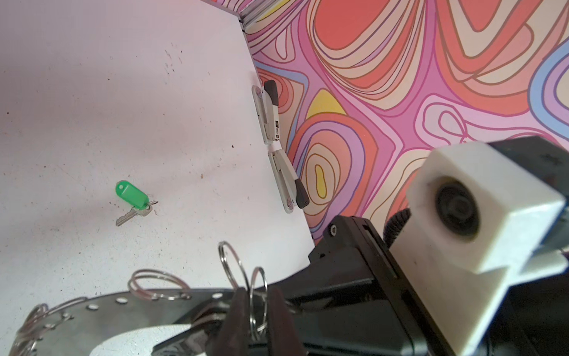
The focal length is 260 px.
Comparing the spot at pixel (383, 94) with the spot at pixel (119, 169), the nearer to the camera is the spot at pixel (119, 169).
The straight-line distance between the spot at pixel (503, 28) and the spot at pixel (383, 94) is 23.3 cm.
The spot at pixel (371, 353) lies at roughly 11.5 cm from the camera.
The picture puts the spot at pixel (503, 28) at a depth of 53.4 cm.
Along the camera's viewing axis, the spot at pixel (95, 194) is 30.4 cm out.
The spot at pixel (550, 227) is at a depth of 8.8 cm.
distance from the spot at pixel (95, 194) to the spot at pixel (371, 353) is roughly 33.5 cm
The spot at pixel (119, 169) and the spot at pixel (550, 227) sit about 39.7 cm from each other.
